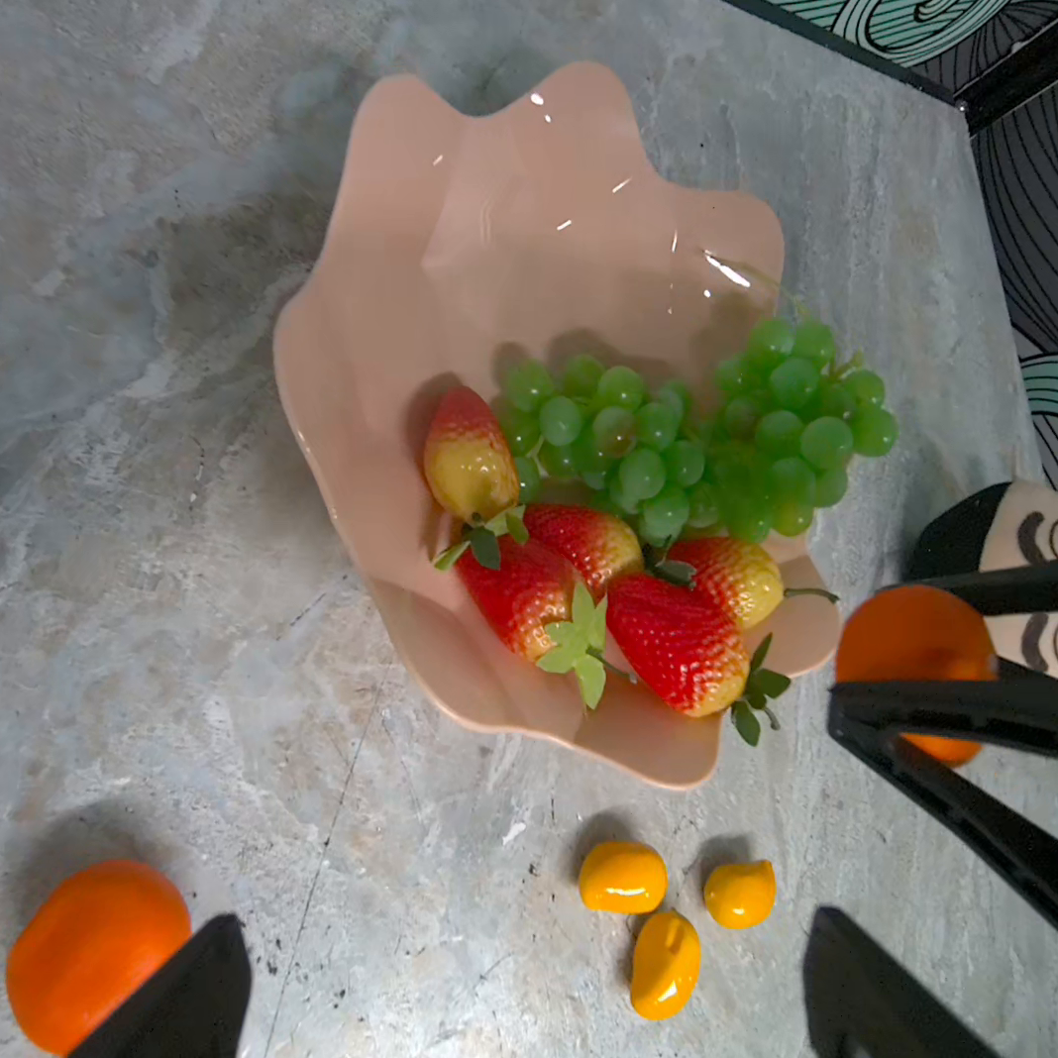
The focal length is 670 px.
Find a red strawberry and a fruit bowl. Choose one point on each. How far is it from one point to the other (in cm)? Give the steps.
Red strawberry: pixel (579, 532), depth ~ 26.2 cm
Fruit bowl: pixel (513, 243), depth ~ 28.4 cm
Difference in the image plane ~ 11.9 cm
Depth difference = 28.4 - 26.2 = 2.2 cm
Distance = sqrt(difference in the image plane**2 + depth difference**2) = sqrt(11.9**2 + 2.2**2) = 12.1 cm
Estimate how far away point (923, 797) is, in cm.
16.0
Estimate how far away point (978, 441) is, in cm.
49.2
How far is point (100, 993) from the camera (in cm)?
17.1
